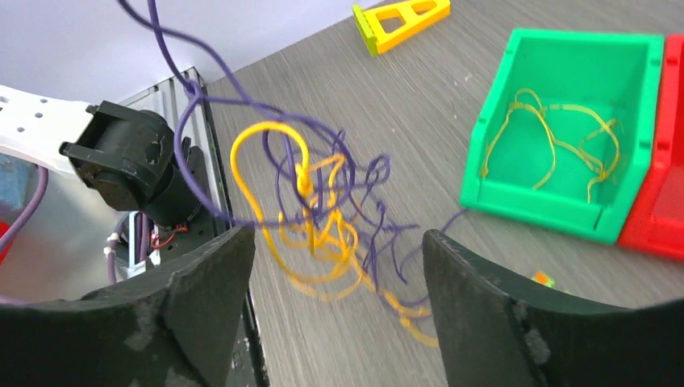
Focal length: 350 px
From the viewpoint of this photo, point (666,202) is 295 mm away.
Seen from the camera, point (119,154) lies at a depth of 307 mm.
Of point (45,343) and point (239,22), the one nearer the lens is point (45,343).
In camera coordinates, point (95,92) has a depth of 595 mm.
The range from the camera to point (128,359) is 62 mm.
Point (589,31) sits 423 mm from the camera.
